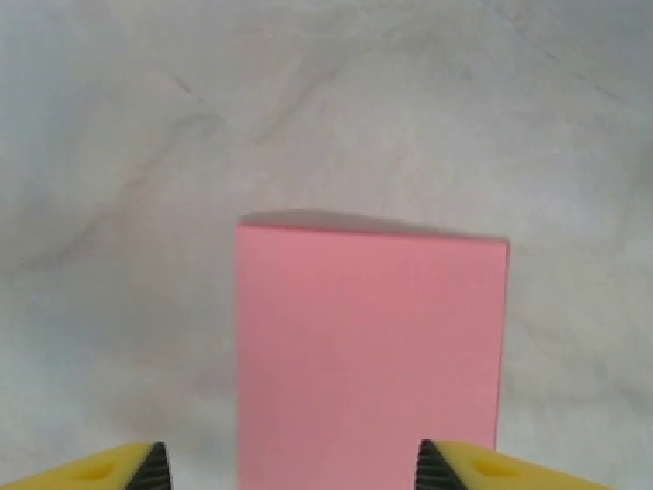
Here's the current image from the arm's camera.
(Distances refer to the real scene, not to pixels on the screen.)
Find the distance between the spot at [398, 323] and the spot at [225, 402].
3.3 in

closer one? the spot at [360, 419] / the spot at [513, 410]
The spot at [513, 410]

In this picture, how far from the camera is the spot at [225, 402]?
8.5 in

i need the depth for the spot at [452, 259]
6.3 in

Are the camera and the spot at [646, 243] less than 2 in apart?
No

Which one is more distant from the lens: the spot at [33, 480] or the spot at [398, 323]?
The spot at [398, 323]

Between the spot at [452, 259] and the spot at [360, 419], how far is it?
2.5 in

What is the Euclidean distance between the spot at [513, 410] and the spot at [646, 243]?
2.2 in

